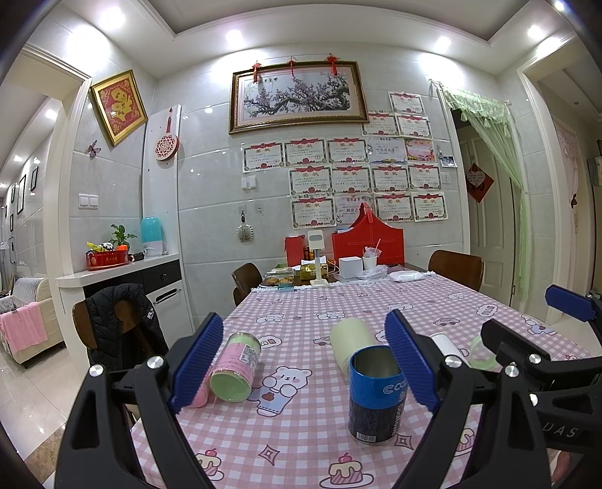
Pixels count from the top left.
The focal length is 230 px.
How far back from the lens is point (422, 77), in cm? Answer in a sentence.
The distance between the lens and point (422, 77) is 130.7 cm.

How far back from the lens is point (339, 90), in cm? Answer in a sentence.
The distance between the lens and point (339, 90) is 134.9 cm.

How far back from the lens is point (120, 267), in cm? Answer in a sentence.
The distance between the lens and point (120, 267) is 90.8 cm.

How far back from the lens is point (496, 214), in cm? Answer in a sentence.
The distance between the lens and point (496, 214) is 170.6 cm.

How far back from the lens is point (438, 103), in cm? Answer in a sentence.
The distance between the lens and point (438, 103) is 132.8 cm.

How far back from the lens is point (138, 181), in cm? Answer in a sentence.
The distance between the lens and point (138, 181) is 141.7 cm.

